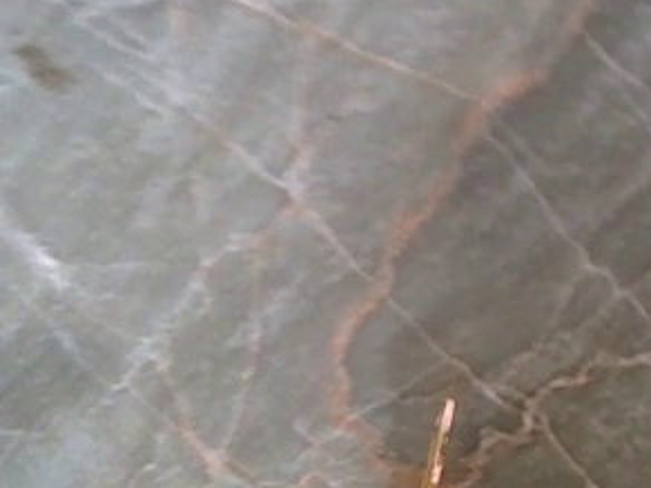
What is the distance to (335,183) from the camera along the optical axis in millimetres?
88

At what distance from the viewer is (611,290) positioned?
80mm

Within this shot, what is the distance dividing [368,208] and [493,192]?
0.013 metres

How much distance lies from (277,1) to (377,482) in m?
0.052

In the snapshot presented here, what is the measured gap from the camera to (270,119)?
0.089 m

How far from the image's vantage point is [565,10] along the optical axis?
0.076 m

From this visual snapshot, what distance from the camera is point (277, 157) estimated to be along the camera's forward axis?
0.296ft

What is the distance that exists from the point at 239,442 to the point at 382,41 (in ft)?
0.157

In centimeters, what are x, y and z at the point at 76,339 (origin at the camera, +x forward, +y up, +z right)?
(10.6, -1.1, -2.9)

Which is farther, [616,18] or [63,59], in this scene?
[63,59]

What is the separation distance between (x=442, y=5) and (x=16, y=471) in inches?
3.15

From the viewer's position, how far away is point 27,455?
11.3cm

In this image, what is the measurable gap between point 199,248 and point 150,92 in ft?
0.056

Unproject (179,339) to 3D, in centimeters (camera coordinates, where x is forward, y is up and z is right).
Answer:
(10.0, -1.1, -1.6)

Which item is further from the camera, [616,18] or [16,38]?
[16,38]

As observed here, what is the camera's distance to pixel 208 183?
0.308ft

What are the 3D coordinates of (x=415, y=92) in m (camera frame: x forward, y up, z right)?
(0.083, 0.014, 0.009)

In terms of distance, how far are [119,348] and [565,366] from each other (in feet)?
0.169

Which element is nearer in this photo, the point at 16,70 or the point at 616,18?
the point at 616,18

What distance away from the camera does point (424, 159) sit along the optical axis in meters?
0.084

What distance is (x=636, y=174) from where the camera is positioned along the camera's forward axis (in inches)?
3.03
